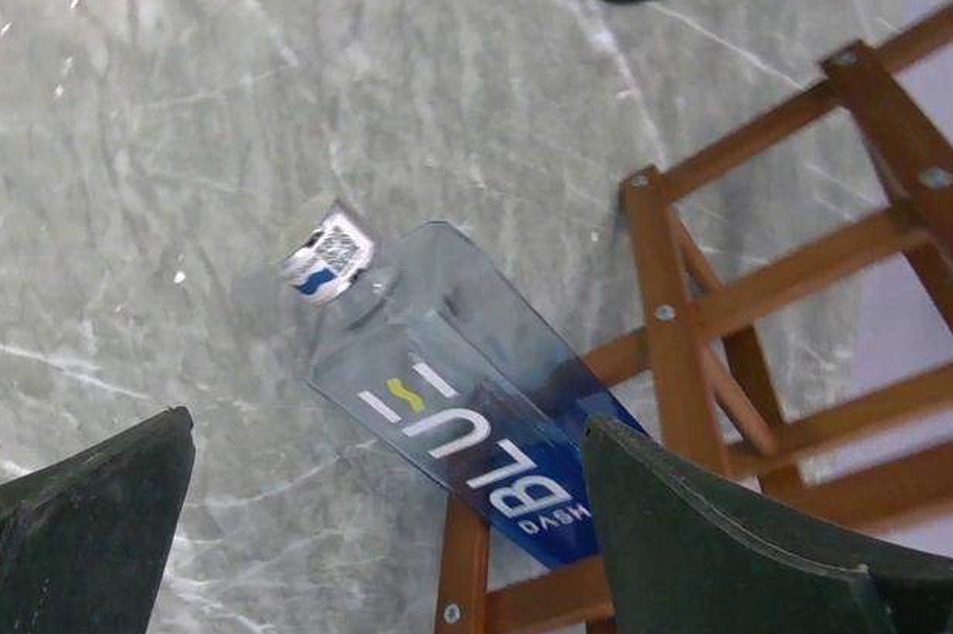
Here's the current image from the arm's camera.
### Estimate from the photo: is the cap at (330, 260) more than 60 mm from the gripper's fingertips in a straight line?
yes

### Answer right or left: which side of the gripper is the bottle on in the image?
right

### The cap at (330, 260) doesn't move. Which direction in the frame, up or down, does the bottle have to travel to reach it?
up

